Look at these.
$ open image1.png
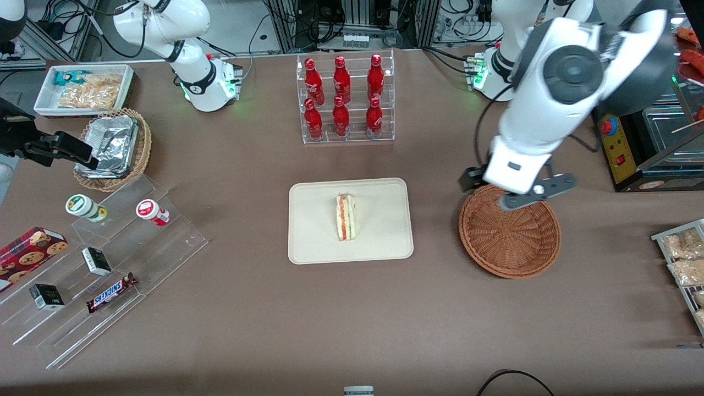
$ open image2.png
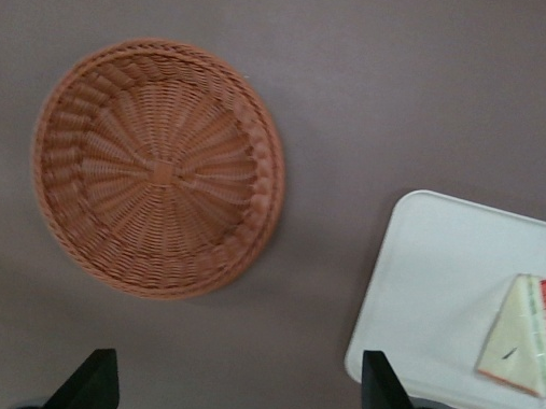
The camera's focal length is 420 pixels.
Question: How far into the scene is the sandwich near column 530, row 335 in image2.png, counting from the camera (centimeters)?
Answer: About 51.6 centimetres.

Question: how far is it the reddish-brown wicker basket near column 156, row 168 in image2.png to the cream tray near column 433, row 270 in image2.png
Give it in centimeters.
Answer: About 36.5 centimetres.

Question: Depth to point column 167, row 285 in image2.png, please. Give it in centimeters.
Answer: About 49.9 centimetres.

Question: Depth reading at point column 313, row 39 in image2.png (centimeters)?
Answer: About 49.1 centimetres.

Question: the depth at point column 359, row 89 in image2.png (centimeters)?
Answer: About 49.5 centimetres.

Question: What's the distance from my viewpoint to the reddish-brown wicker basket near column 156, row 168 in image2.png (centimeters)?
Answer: About 51.1 centimetres.

